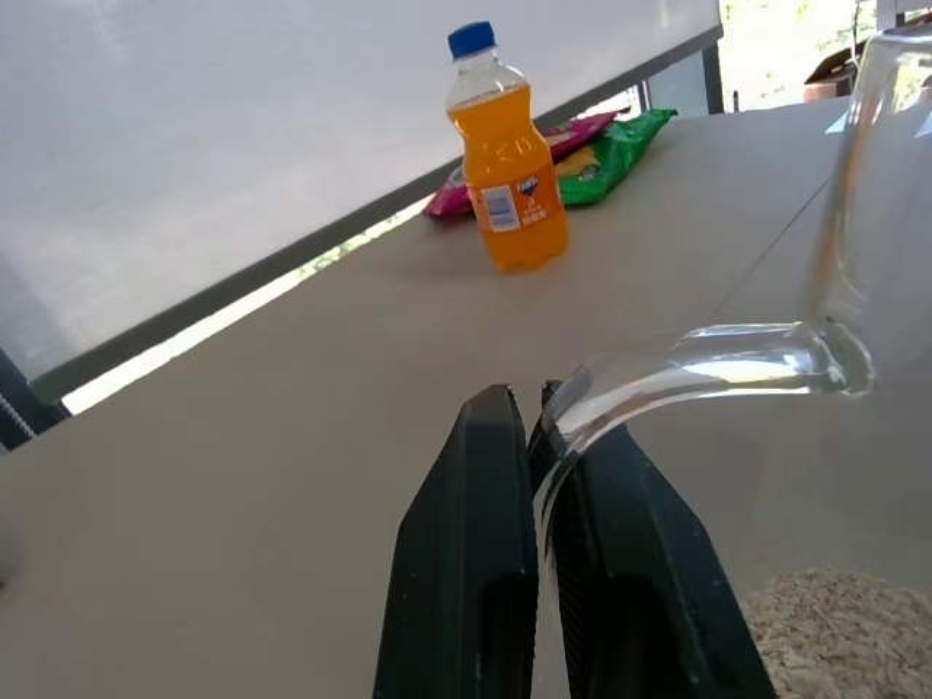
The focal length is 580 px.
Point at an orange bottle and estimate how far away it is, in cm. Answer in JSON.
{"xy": [510, 175], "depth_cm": 38.2}
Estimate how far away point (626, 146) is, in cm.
53.2
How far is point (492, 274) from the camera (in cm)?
43.4
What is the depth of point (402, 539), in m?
0.068
